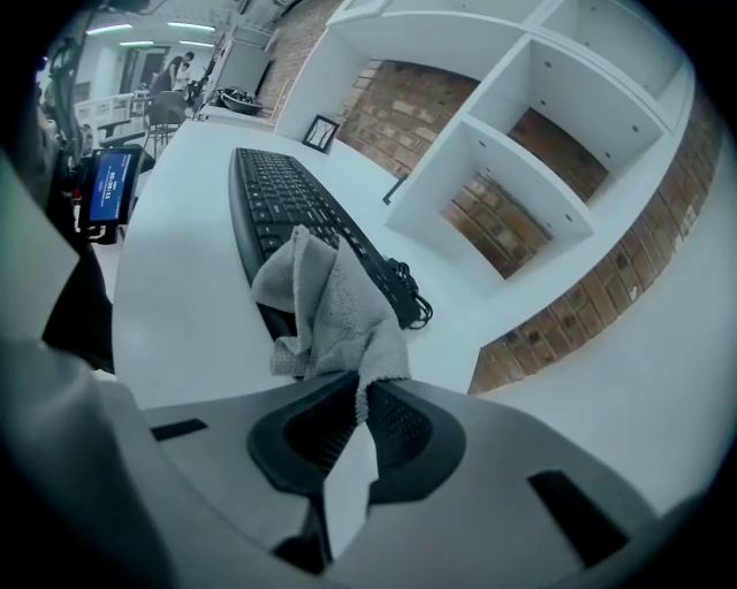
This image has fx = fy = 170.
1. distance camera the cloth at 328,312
approx. 122 mm
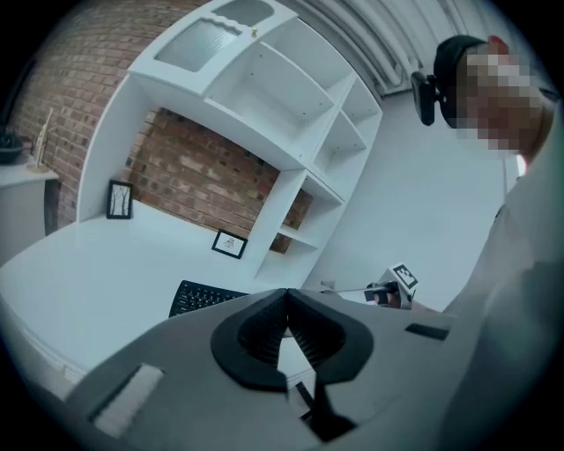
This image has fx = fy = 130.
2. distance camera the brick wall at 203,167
approx. 567 mm
